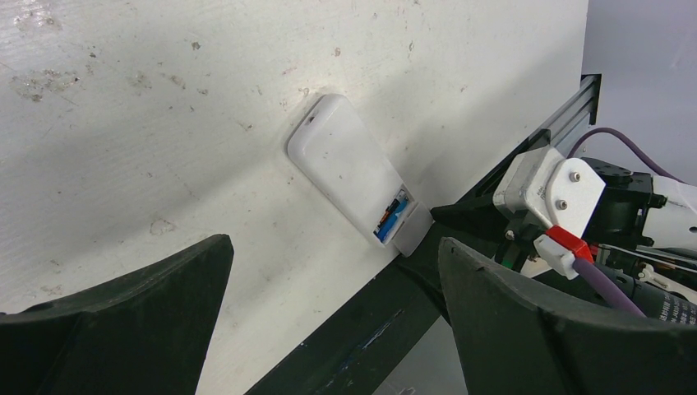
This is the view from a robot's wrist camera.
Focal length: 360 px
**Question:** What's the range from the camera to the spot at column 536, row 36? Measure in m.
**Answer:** It's 0.425m away.

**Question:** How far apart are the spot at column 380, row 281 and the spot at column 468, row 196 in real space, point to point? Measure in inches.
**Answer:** Best guess: 6.1in.

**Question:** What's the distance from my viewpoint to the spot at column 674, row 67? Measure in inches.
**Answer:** I'd say 21.2in.

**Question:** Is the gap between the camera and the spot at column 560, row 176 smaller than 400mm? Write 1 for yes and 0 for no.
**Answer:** 1

